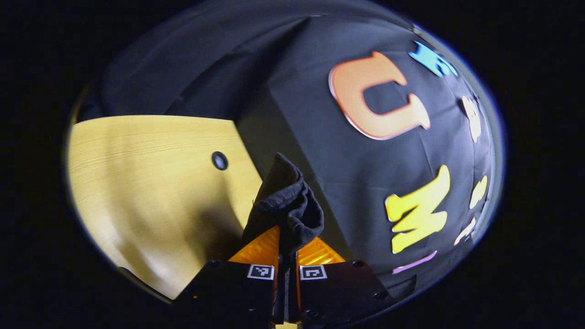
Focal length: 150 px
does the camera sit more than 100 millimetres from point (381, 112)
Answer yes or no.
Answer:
yes
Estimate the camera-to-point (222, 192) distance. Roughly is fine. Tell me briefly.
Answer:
Depth: 338 millimetres.
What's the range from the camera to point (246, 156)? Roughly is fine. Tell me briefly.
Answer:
The depth is 457 millimetres.
